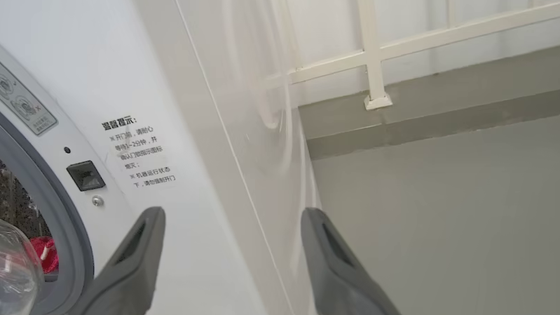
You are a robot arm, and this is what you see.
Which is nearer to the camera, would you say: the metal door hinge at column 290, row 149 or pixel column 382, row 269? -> Metal door hinge not found
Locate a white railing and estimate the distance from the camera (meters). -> column 369, row 15, 0.901 meters
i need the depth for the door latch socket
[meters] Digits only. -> 0.222
